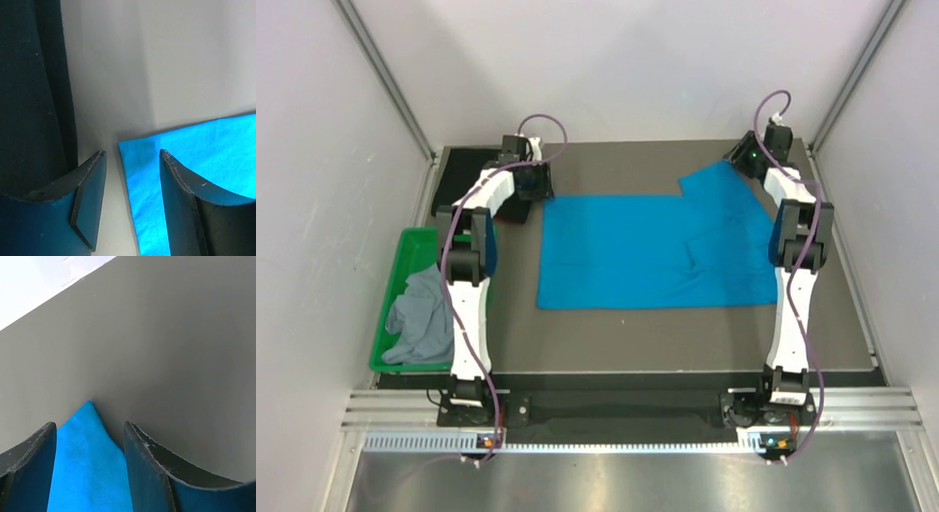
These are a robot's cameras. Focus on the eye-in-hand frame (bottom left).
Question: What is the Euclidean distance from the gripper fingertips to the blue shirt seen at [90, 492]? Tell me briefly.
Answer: About 0.048 metres straight-line.

